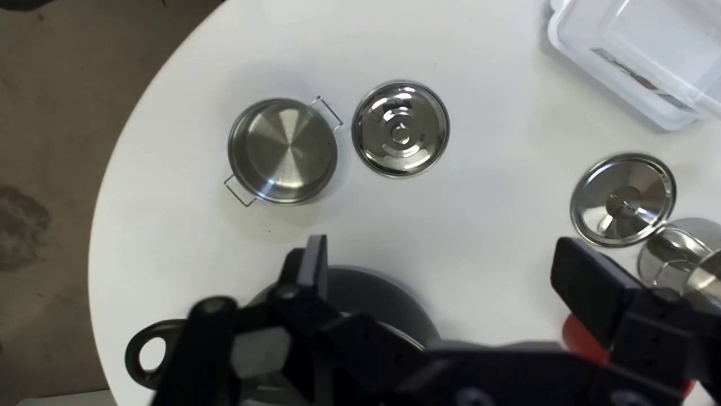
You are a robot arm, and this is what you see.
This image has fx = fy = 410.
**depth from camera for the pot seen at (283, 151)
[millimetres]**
Approximately 408 millimetres

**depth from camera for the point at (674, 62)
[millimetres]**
Approximately 367 millimetres

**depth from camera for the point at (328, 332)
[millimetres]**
Approximately 92 millimetres

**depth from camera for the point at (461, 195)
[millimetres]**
Approximately 426 millimetres

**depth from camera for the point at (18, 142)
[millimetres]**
Approximately 1302 millimetres

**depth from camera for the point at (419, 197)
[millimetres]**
Approximately 429 millimetres

